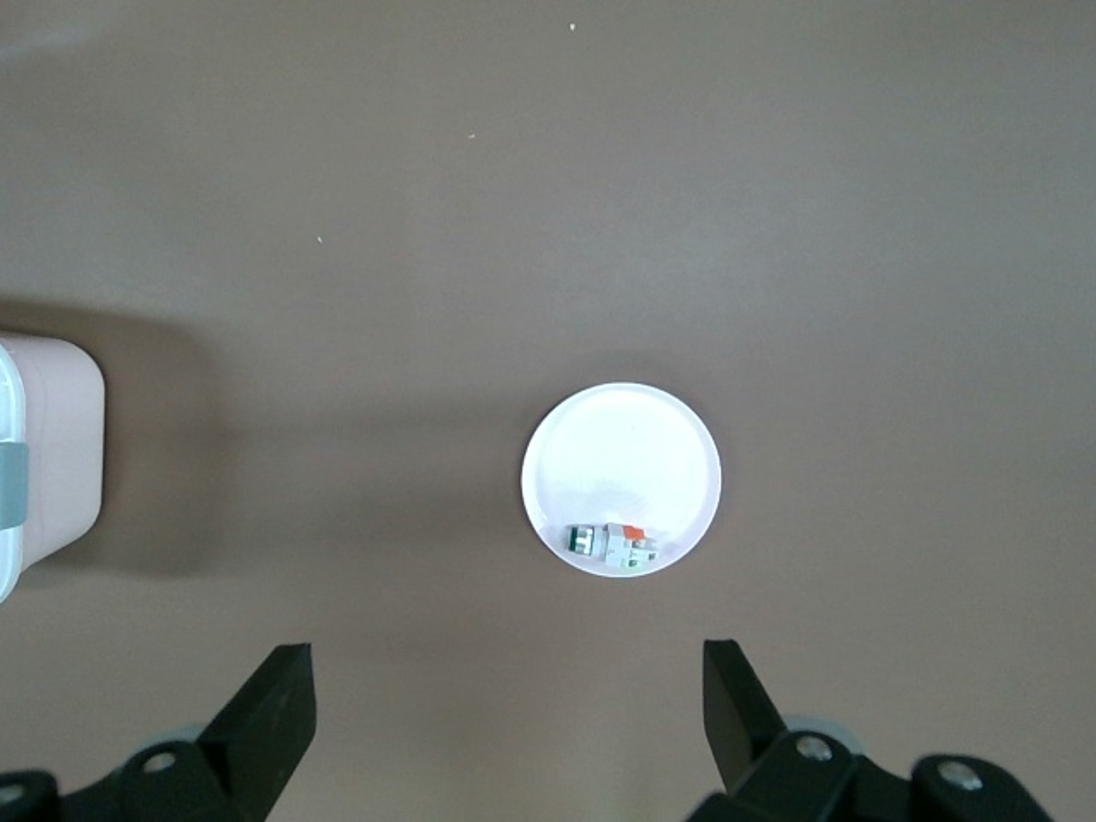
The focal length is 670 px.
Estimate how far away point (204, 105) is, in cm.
59.4
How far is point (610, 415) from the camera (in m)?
0.62
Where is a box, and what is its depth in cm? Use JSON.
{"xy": [43, 463], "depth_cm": 53.1}
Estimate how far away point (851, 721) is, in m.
0.66
